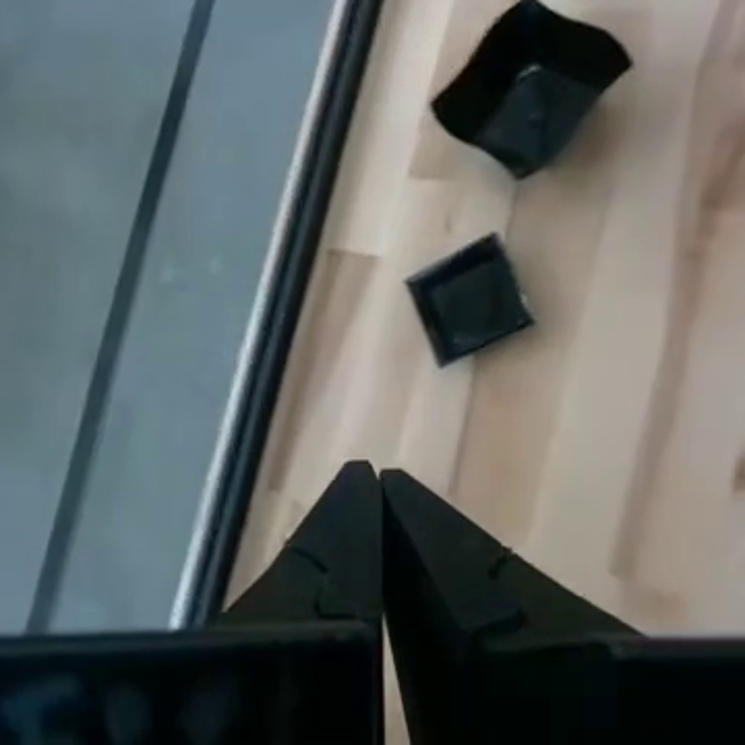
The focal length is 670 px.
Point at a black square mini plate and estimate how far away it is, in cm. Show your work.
Position in the image: (468, 296)
Opposite edges: (420, 320), (513, 280)
Apparent span = sqrt((513 - 420)^2 + (320 - 280)^2) = 101 px
True span ≈ 5.8 cm
Depth = focal length * true span / apparent span = 670 * 5.8 / 101 = 38.5 cm
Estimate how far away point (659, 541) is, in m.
0.339
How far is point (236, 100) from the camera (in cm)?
169.0
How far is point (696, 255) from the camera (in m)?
0.351
